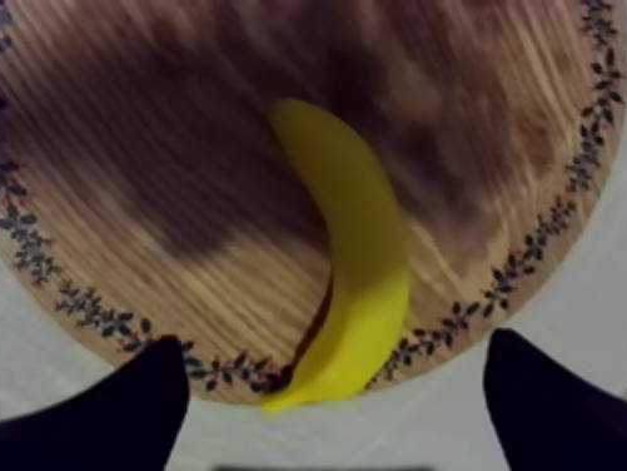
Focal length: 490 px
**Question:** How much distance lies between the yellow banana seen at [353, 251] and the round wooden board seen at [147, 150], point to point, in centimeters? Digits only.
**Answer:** 9.0

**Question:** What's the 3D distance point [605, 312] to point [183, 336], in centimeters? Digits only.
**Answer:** 26.5

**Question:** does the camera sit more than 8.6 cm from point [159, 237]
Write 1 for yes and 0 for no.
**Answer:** 1

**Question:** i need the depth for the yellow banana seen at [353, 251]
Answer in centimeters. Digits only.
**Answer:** 18.4

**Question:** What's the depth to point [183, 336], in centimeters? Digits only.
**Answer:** 21.7

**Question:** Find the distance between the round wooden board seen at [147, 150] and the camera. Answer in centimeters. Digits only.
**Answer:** 18.2

